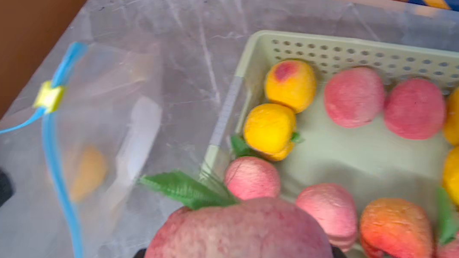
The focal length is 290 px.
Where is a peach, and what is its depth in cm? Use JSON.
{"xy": [354, 92], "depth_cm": 30.9}
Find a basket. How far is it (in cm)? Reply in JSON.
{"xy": [382, 166], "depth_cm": 32.8}
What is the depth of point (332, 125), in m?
0.360
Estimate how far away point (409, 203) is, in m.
0.270
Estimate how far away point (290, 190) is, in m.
0.343
